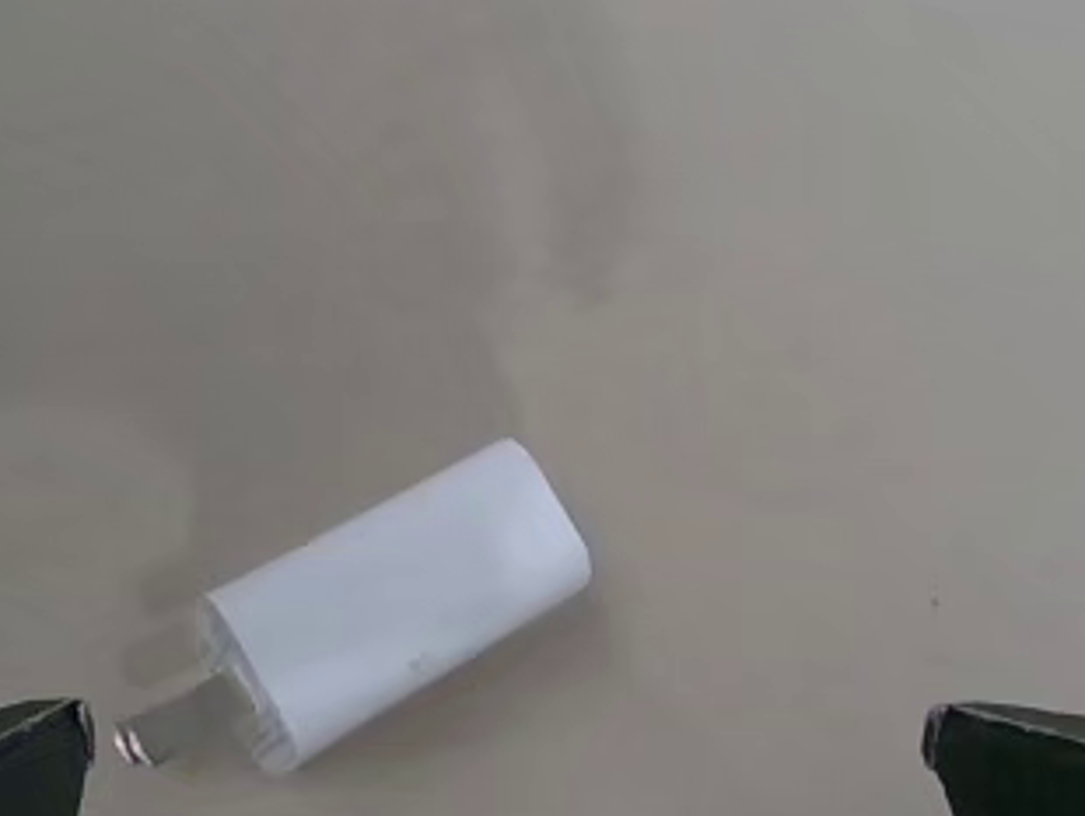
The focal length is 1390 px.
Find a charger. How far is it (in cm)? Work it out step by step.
Pixel: (390, 607)
Endpoints: (128, 756), (555, 495)
Span in the image = sqrt((555 - 128)^2 + (756 - 495)^2) = 500 px
Real span: about 6.6 cm
Distance from the camera = focal length * real span / span in the image = 1390 * 6.6 / 500 = 18.3 cm
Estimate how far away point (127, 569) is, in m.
0.19
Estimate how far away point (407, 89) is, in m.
0.21
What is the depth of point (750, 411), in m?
0.21
